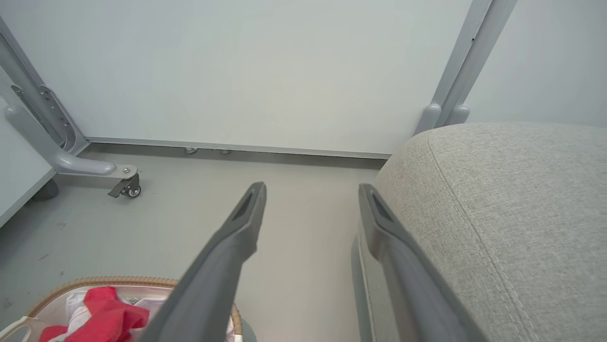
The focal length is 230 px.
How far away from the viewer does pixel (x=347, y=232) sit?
548mm
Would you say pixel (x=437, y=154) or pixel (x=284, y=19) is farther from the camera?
pixel (x=284, y=19)
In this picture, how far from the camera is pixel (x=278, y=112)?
571mm
